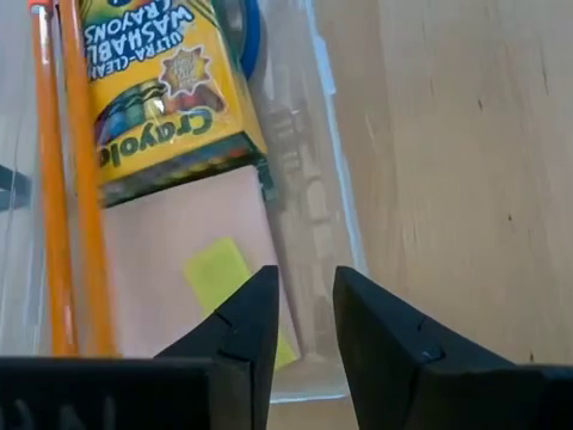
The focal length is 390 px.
| the surface at (442,188) depth estimate (cm) | 14.9 |
| the surface at (43,26) ↔ the surface at (393,179) distance (cm) | 16.2 |
| est. distance the surface at (124,330) to the surface at (548,311) (cm) | 15.1 |
| range to the surface at (382,369) (cm) | 6.8 |
| the surface at (548,311) range from camera (cm) | 12.8 |
